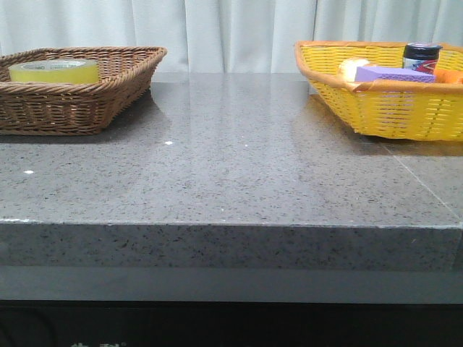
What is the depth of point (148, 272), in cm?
29.2
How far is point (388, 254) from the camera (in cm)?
25.6
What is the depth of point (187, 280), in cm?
29.4
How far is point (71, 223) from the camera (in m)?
0.25
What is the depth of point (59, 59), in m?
0.67
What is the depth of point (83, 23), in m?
0.82
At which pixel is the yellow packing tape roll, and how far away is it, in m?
(51, 71), 0.527 m
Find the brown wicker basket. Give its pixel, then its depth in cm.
(27, 108), 38.1 cm
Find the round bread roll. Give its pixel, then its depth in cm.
(347, 69), 58.7 cm
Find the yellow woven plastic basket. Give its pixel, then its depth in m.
(411, 110), 0.341 m
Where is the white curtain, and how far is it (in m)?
(196, 36), 0.798 m
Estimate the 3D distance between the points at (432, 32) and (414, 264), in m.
0.77
